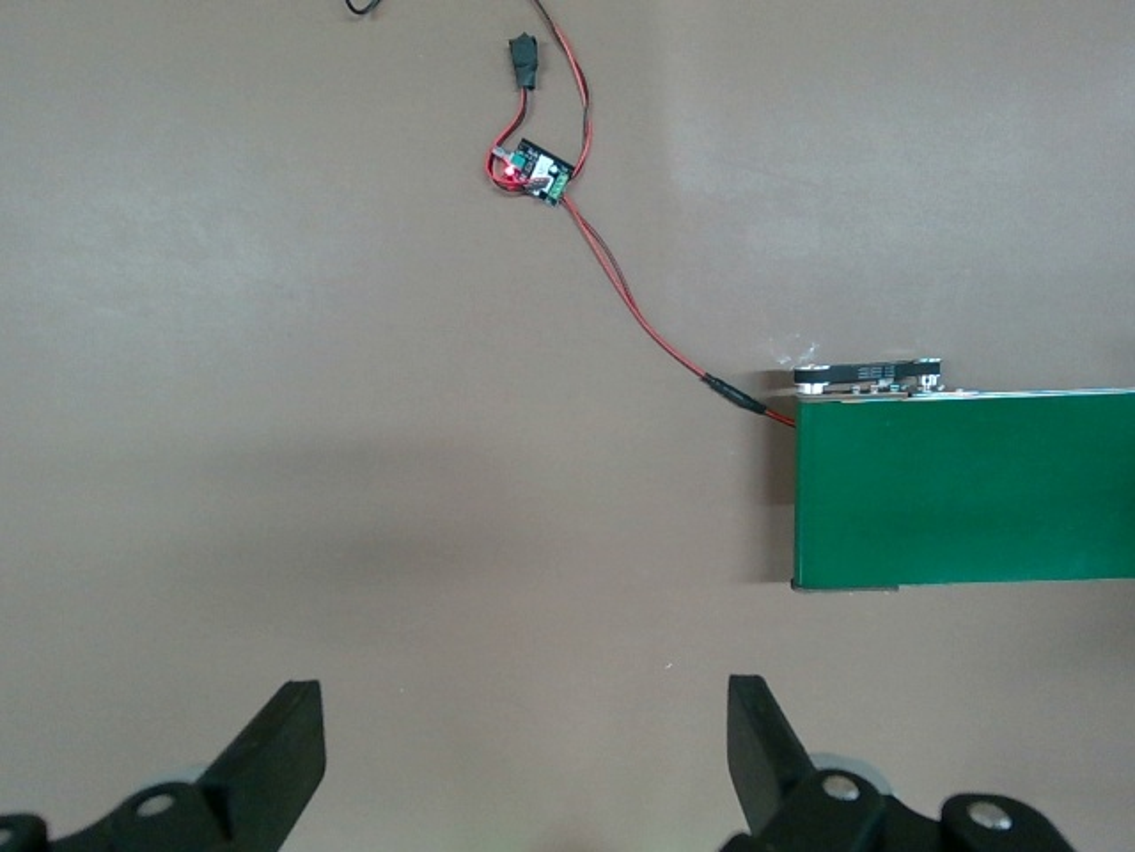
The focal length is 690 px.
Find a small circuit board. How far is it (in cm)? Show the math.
Position in the image: (550, 173)
Opposite edges: (512, 158), (564, 187)
Size in pixels = √((564 − 512)² + (187 − 158)²) = 60 px
True size ≈ 4.8 cm
Depth = focal length × true size / size in pixels = 690 × 4.8 / 60 = 55.2 cm
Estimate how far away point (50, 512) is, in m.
0.628
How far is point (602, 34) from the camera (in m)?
0.540
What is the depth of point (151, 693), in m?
0.658
